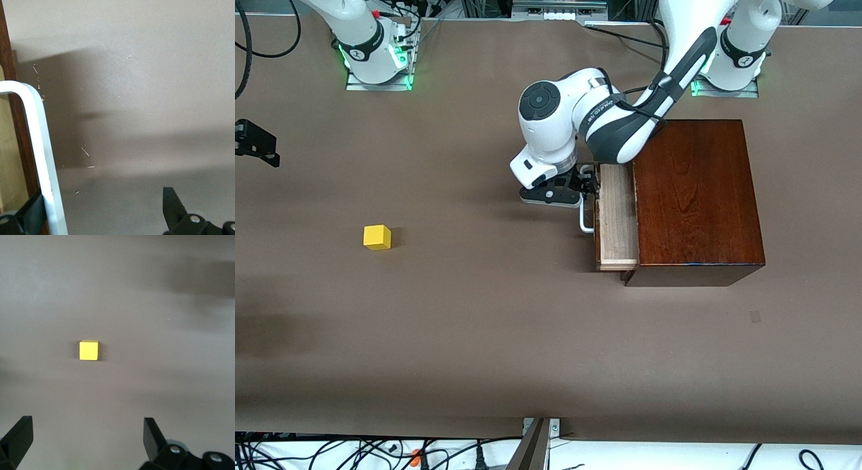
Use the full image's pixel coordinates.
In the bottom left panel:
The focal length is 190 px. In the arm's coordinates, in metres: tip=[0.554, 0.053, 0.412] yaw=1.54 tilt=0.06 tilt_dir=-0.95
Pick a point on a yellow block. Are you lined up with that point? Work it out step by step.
Yellow block: pixel (89, 349)
Spot straight below the gripper: (103, 352)
Gap right in the picture ≈ -0.038 m
Gap up in the picture ≈ 0.015 m
Picture right, in the arm's axes = (cos(yaw), sin(yaw)) = (cos(1.54), sin(1.54)) = (0.031, 1.000)
Picture up, in the arm's axes = (-sin(yaw), cos(yaw)) = (-1.000, 0.031)
Move = gap right × picture right + gap up × picture up = -0.038 × (0.031, 1.000) + 0.015 × (-1.000, 0.031) = (-0.016, -0.038) m
Target = tip + move = (0.554, 0.053) + (-0.016, -0.038) = (0.538, 0.015) m
Distance to move = √((-0.016)² + (-0.038)²) = 0.041 m
Lined up (within 0.02 m)? 0.041 ≥ 0.02, so no
